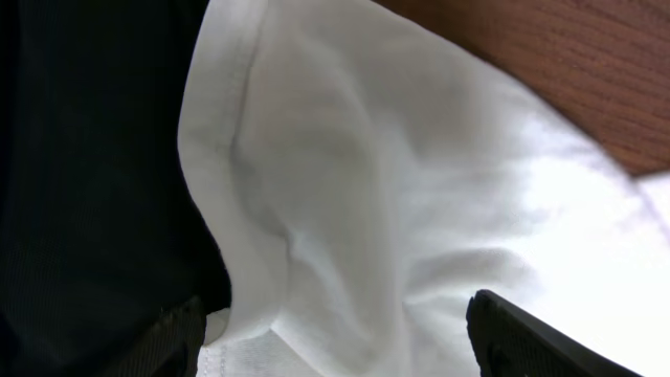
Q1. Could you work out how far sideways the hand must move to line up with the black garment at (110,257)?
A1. 9.0 centimetres to the left or so.

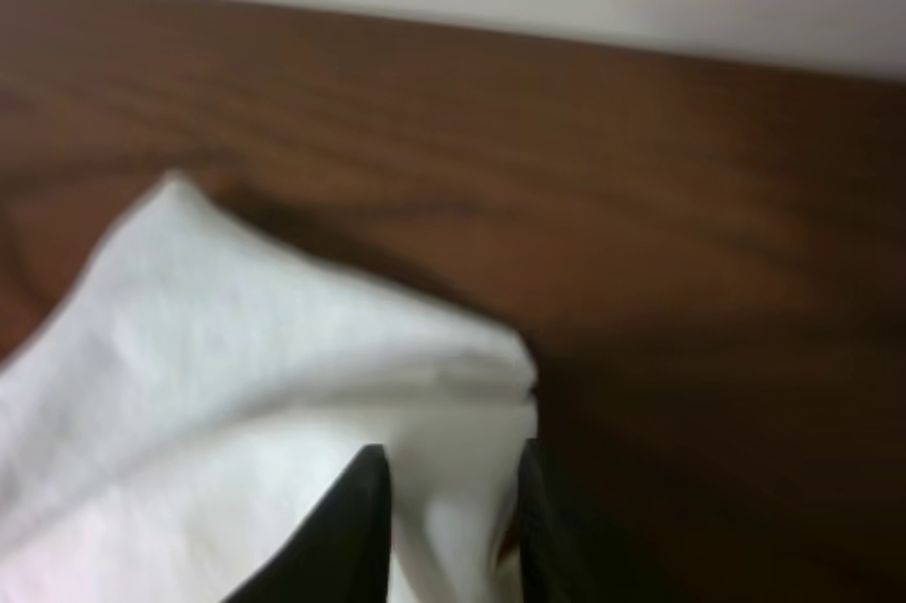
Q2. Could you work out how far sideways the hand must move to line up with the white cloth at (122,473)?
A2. 7.4 centimetres to the left or so.

